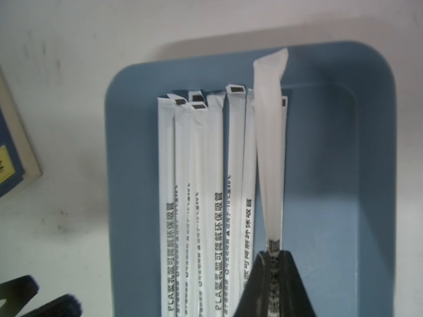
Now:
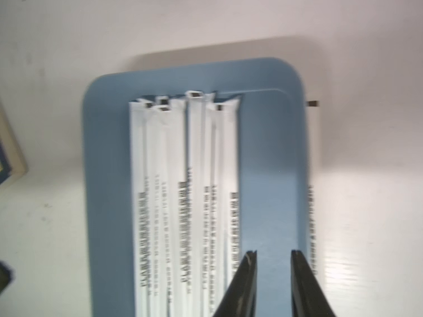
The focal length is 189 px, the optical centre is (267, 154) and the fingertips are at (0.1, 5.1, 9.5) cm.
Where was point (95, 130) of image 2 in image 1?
[119, 131]
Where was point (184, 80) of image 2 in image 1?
[223, 72]
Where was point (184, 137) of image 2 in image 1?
[222, 140]
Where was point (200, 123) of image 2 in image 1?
[242, 124]
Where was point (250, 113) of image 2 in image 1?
[299, 114]
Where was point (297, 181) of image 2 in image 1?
[358, 204]
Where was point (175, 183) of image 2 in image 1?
[210, 195]
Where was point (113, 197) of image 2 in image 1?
[138, 209]
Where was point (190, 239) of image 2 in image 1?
[227, 261]
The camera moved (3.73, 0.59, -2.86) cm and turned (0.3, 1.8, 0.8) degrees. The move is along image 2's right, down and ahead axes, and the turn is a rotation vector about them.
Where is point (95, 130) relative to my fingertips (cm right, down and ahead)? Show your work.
Match in image 1: (119, 131)
Lens distortion: small
With the camera's turn undone = (119, 131) rotated by (-0.3, -1.8, -0.8) degrees = (109, 134)
Shift in x = 109 - 95 = 14 px
Pixels from centre = 109 - 267 = -158 px
Depth = (focal length * move right - pixels from centre * move ahead) / shift = (189 * 3.73 - (-158) * (-2.86)) / 14 = (704.97 - 451.88) / 14 = 253.09 / 14 = 18.1 cm
Right of the camera: about -16.6 cm
Down from the camera: about -2.1 cm
From the fingertips = (right, down, depth) - fingertips = (-16.6, -2.1, 18.1) - (0.1, 5.1, 9.5) = (-16.7, -7.2, 8.6) cm
Between the fingers? no
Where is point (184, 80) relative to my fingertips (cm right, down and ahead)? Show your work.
Match in image 1: (223, 72)
Lens distortion: small
With the camera's turn undone = (223, 72) rotated by (-0.3, -1.8, -0.8) degrees = (216, 73)
Shift in x = 216 - 184 = 32 px
Pixels from centre = 216 - 267 = -51 px
Depth = (focal length * move right - pixels from centre * move ahead) / shift = (189 * 3.73 - (-51) * (-2.86)) / 32 = (704.97 - 145.86) / 32 = 559.11 / 32 = 17.5 cm
Right of the camera: about -7.7 cm
Down from the camera: about -6.4 cm
From the fingertips = (right, down, depth) - fingertips = (-7.7, -6.4, 17.5) - (0.1, 5.1, 9.5) = (-7.8, -11.5, 8.0) cm
Between the fingers? no
